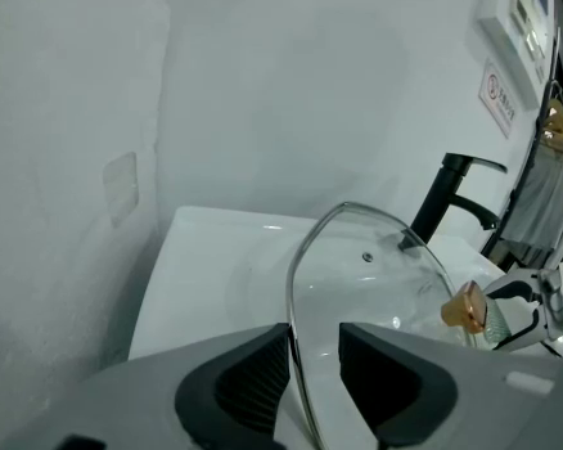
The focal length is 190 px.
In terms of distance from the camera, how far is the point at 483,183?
1.162 feet

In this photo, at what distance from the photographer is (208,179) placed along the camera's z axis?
0.26 metres

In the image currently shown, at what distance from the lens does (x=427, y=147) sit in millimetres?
295

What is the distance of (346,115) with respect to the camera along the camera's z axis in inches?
9.85

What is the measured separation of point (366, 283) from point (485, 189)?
515mm

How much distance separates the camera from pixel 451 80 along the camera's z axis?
0.776 ft

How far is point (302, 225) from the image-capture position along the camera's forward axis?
0.865 feet

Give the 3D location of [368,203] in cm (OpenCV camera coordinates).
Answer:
(15.7, -4.0, 33.1)

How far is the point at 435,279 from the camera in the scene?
25.1 centimetres

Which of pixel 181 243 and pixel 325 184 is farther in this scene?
pixel 325 184

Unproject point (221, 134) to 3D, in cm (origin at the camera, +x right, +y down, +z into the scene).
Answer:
(-7.7, -11.4, 23.4)

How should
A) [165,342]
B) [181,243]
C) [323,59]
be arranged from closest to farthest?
1. [165,342]
2. [181,243]
3. [323,59]

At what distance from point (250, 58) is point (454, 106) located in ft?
1.28

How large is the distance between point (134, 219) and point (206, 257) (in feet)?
0.29

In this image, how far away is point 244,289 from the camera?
0.532 feet

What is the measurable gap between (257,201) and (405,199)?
290mm

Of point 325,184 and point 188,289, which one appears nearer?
point 188,289

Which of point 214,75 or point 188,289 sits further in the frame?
point 214,75

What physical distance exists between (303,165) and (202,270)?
19.7 cm

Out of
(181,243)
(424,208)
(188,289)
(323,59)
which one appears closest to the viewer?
(188,289)

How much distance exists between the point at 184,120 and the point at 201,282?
0.19 metres

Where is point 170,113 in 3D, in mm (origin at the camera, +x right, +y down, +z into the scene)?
(-135, -131, 204)

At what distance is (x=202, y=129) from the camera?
224 millimetres
